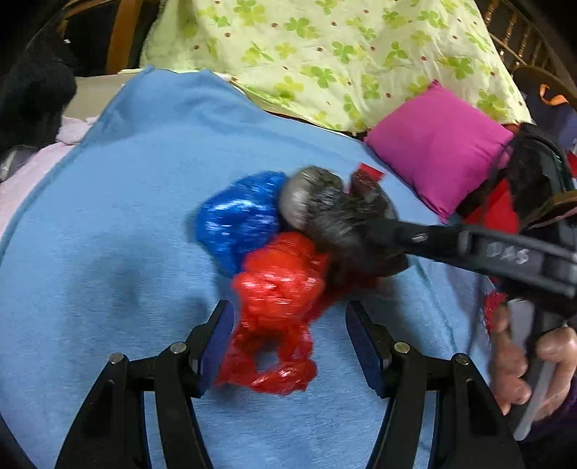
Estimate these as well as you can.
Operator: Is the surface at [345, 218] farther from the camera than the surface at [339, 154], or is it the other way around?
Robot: the surface at [339, 154]
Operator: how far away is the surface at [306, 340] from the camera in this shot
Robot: 12.7 centimeters
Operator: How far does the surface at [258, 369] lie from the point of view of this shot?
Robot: 12.3 centimeters
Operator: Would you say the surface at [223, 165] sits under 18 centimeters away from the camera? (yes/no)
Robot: no
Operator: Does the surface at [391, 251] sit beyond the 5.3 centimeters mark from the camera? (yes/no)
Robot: yes
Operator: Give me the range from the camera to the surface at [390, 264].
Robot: 13.2 centimeters
